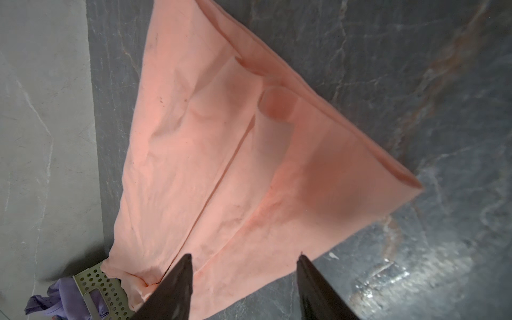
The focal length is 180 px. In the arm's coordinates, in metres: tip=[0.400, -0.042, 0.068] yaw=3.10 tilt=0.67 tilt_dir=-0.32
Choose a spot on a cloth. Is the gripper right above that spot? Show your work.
Cloth: pixel (255, 178)
Spot straight below the gripper: (286, 212)
Error right in the image ≈ -0.027 m
Error up in the image ≈ 0.021 m
Image right, in the arm's axes = (cos(yaw), sin(yaw)) = (cos(3.10), sin(3.10)) = (-0.999, 0.042)
Image up, in the arm's axes = (-sin(yaw), cos(yaw)) = (-0.042, -0.999)
Move = error right * image right + error up * image up = -0.027 * (-0.999, 0.042) + 0.021 * (-0.042, -0.999) = (0.026, -0.022) m
New position = tip + move = (0.400, -0.042) + (0.026, -0.022) = (0.426, -0.064) m
Length of the move = sqrt(0.026^2 + (-0.022)^2) = 0.034 m
Lined up (within 0.02 m)? 0.034 >= 0.02, so no
